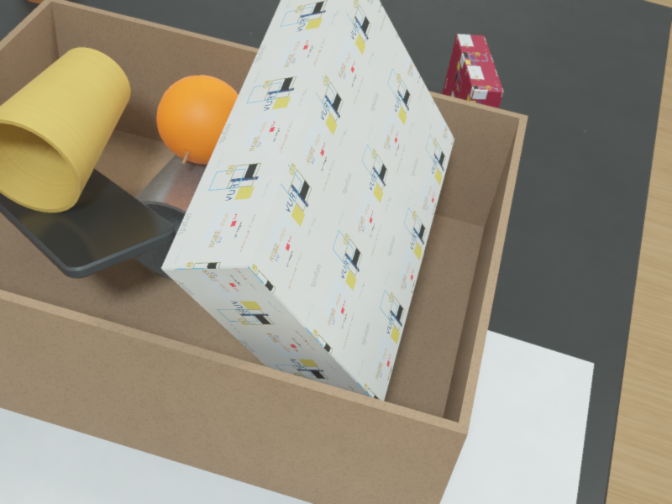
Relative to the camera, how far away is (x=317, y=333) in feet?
1.536

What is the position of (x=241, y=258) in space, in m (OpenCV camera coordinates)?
(-0.047, 0.003, 0.424)

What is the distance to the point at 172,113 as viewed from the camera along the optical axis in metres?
0.606

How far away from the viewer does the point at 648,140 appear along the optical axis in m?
0.866

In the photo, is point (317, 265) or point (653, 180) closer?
point (317, 265)

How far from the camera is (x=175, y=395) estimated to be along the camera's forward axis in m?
0.504

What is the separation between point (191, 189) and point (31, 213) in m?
0.111

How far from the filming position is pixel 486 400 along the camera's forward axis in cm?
62.0

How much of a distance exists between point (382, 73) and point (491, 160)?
0.599ft

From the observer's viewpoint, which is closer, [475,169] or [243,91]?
[243,91]

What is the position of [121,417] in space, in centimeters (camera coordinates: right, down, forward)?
(-13.4, 10.4, 53.8)

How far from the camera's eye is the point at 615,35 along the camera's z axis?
1004 millimetres

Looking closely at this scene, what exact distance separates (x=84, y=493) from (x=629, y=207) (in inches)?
20.91

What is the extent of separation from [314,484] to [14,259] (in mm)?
299

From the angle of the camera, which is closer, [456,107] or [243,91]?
[243,91]

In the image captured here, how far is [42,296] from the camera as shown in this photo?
637 millimetres

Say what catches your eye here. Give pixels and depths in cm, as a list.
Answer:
- box [318, 197]: 47.4 cm
- phone [91, 228]: 57.0 cm

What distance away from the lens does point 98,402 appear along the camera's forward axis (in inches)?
20.99
